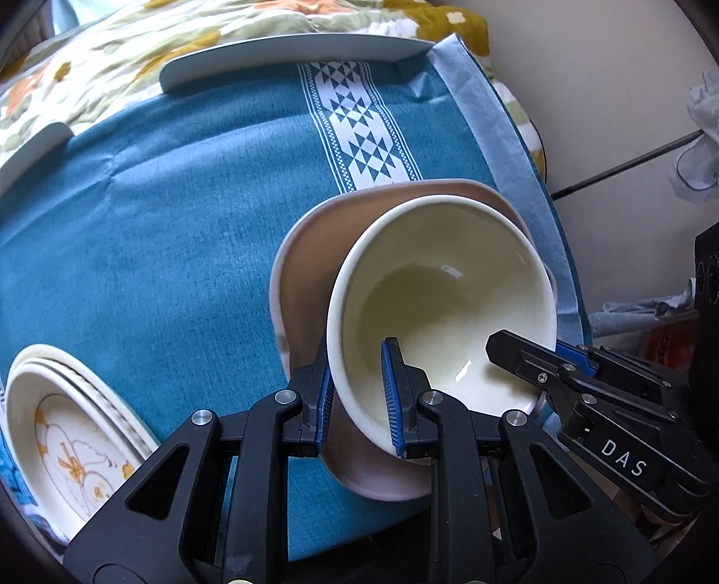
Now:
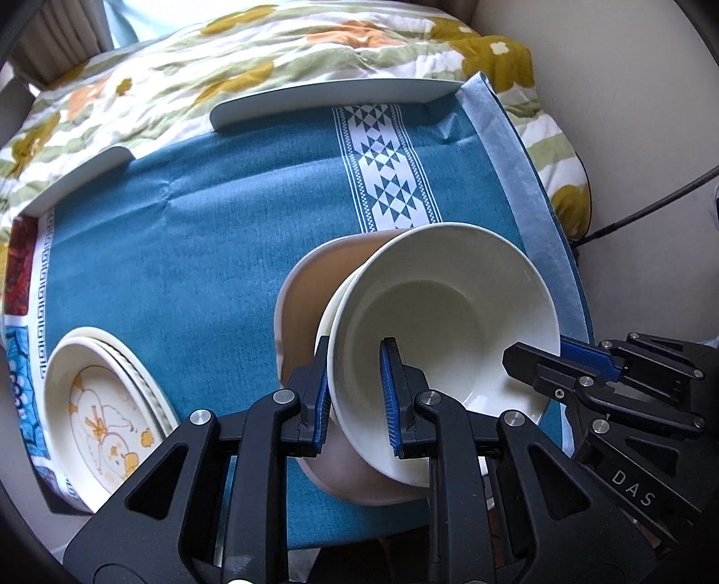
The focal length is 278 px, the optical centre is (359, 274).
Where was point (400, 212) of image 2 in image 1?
[379, 171]
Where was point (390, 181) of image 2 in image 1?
[365, 138]
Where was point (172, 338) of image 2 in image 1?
[132, 342]
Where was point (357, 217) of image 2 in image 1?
[334, 177]
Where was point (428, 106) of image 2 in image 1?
[398, 65]
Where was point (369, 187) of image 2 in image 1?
[343, 144]
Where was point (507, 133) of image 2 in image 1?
[486, 92]
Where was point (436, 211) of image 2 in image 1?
[416, 169]
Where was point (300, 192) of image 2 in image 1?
[266, 152]
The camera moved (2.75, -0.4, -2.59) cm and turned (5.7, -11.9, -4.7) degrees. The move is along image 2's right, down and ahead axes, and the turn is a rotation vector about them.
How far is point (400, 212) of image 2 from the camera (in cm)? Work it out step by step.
Match in image 1: (379, 171)
Lens distortion: small
Corrected for the turn = (379, 171) rotated by (-5.7, 11.9, 4.7) degrees = (445, 202)
Shift in x = 445 - 400 = 45 px
Pixels from centre = 445 - 359 = 86 px
Depth = (focal length * move right - pixels from centre * move ahead) / shift = (278 * 2.75 - 86 * (-2.59)) / 45 = (764.5 - (-222.74)) / 45 = 987.24 / 45 = 21.9 cm
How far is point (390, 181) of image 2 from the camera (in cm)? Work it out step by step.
Match in image 1: (365, 138)
Lens distortion: too large to triangulate
Depth by eye ≈ 22.7 cm
